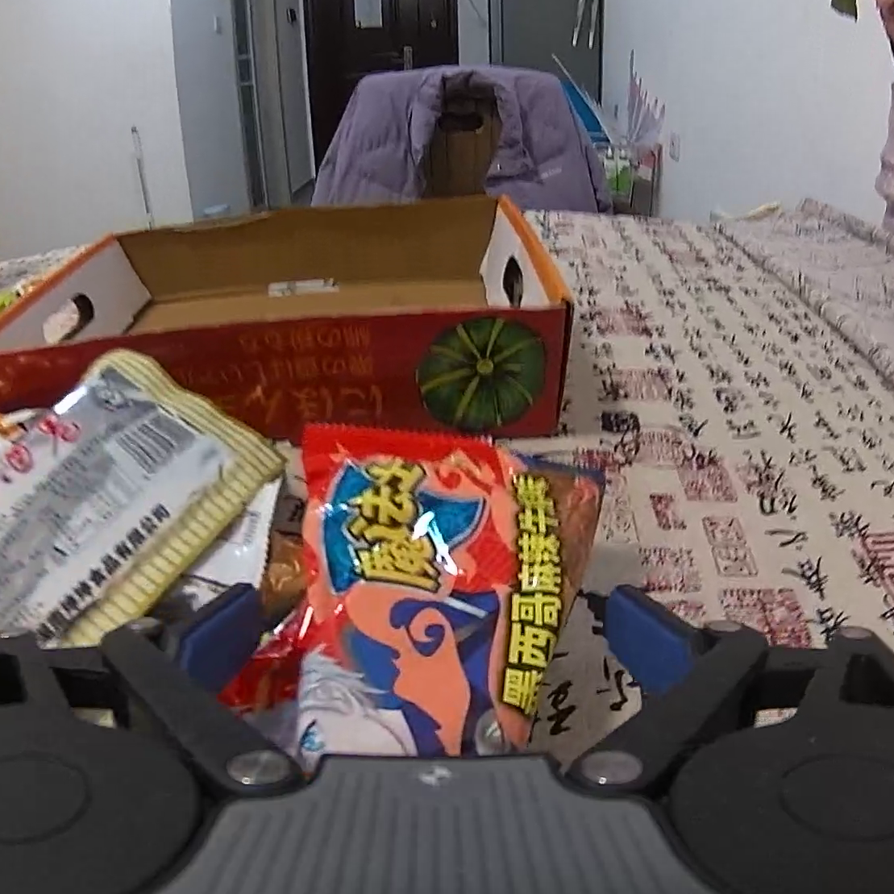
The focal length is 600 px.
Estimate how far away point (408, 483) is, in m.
0.18
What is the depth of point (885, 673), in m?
0.07
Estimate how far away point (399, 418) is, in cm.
28.2
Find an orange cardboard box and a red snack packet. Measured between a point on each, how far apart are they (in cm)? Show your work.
Orange cardboard box: at (428, 313), depth ≈ 24.8 cm
Red snack packet: at (442, 575), depth ≈ 15.8 cm
Difference in the image plane ≈ 9.1 cm
Depth difference = 24.8 - 15.8 = 9.0 cm
Total distance = √(difference in the image plane² + depth difference²) = √(9.1² + 9.0²) = 12.8 cm
